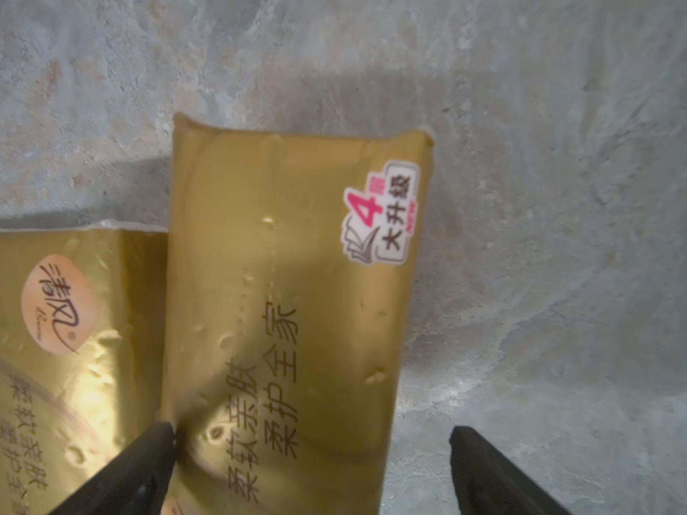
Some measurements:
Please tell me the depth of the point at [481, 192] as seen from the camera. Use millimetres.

145 mm

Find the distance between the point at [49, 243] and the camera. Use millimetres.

89 mm

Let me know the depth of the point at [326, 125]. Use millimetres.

151 mm

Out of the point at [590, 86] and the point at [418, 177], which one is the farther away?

the point at [590, 86]

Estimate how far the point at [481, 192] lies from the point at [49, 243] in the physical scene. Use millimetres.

176 mm

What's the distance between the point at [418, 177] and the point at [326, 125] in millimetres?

88 mm

